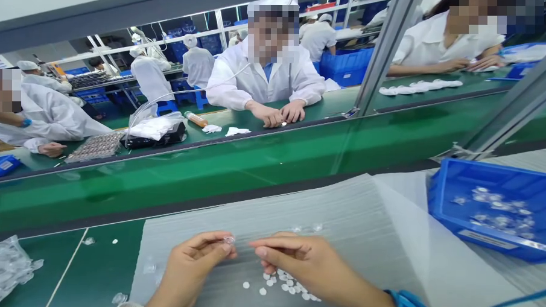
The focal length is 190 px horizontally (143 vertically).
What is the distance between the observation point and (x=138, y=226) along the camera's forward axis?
1.155ft

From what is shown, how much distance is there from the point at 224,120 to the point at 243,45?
456 millimetres

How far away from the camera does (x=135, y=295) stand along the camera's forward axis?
24.6 centimetres

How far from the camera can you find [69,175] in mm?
853

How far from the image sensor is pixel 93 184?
82.8cm

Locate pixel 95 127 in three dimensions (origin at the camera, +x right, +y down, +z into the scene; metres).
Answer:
(-1.028, -0.213, 0.905)

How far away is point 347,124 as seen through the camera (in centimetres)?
87.1

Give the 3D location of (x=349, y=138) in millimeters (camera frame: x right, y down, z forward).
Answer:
(307, -78, 922)

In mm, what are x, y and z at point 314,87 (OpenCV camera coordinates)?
(165, -387, 939)

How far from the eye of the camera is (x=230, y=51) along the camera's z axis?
88.2 cm

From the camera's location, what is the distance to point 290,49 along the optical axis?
1022 millimetres

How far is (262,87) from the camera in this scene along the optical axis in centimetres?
102.9

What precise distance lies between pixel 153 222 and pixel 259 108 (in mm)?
600

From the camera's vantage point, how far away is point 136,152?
2.177 ft

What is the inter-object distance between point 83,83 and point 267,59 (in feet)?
11.14

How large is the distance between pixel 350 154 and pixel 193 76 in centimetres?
277.3
